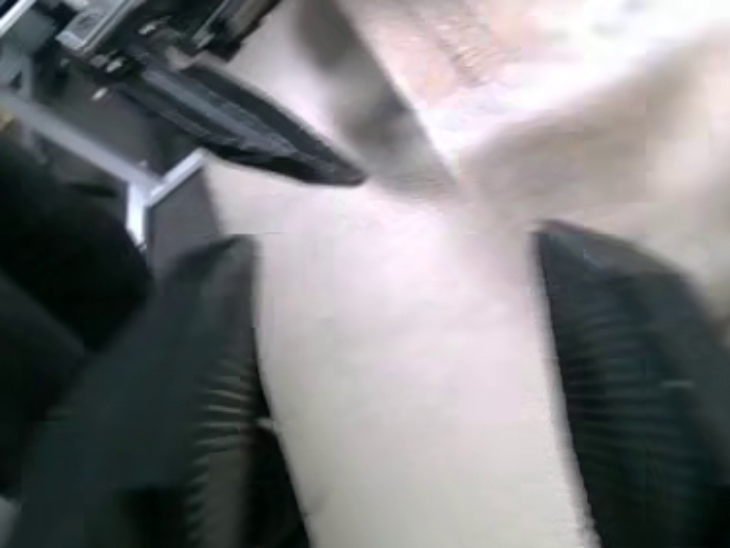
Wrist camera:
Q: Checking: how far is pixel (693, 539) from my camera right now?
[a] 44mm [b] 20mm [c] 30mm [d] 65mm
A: [d]
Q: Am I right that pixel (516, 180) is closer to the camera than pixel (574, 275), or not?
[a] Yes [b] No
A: [b]
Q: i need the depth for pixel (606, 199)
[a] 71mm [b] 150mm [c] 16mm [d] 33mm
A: [b]
